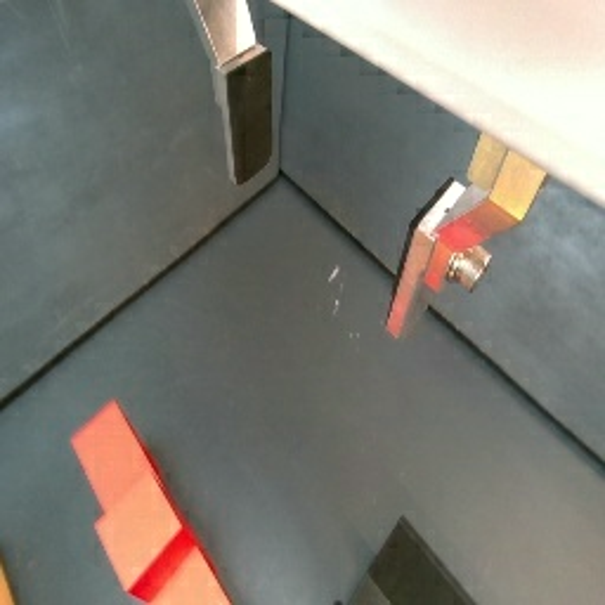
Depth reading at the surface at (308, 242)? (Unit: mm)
The surface at (308, 242) is at a depth of 399 millimetres.
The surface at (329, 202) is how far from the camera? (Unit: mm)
The photo places the surface at (329, 202) at a depth of 408 millimetres.
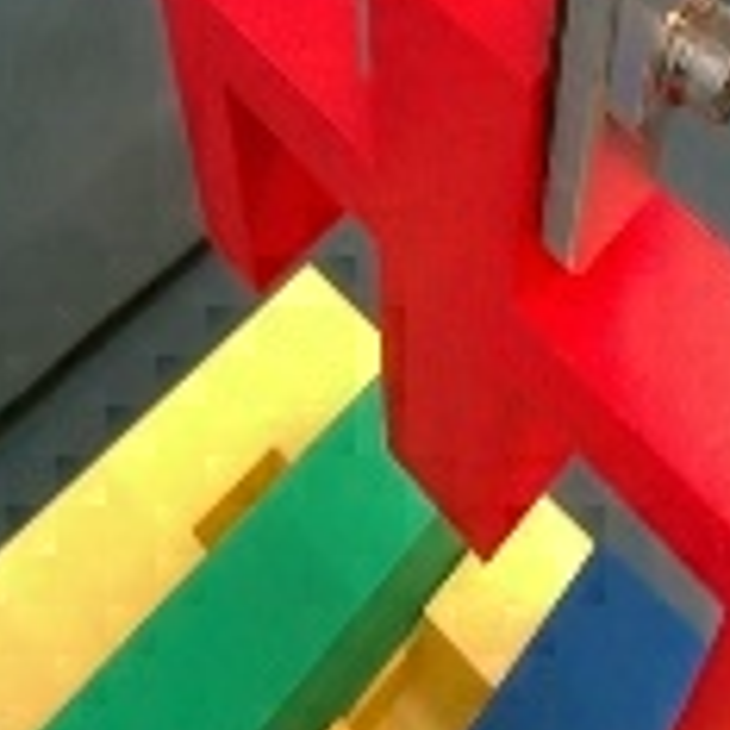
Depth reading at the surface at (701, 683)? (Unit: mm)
The surface at (701, 683) is at a depth of 153 millimetres.
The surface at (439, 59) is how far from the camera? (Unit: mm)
The photo places the surface at (439, 59) at a depth of 132 millimetres.
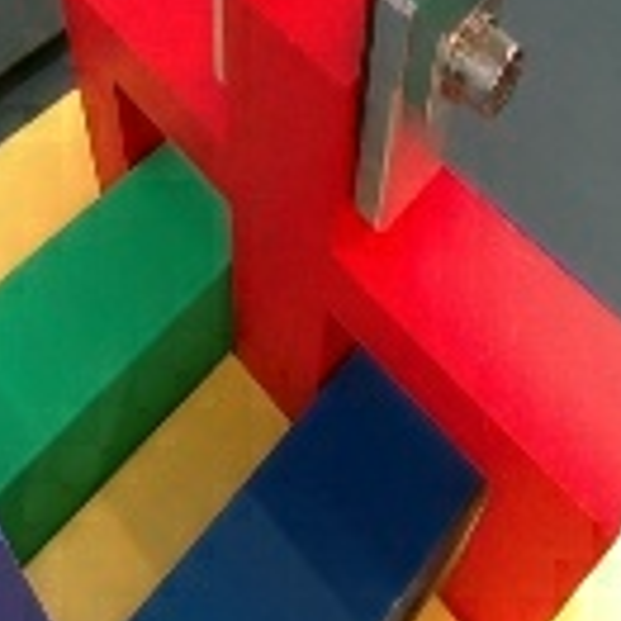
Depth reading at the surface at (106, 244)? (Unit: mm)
The surface at (106, 244) is at a depth of 190 millimetres.
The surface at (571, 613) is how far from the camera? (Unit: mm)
The photo places the surface at (571, 613) at a depth of 184 millimetres.
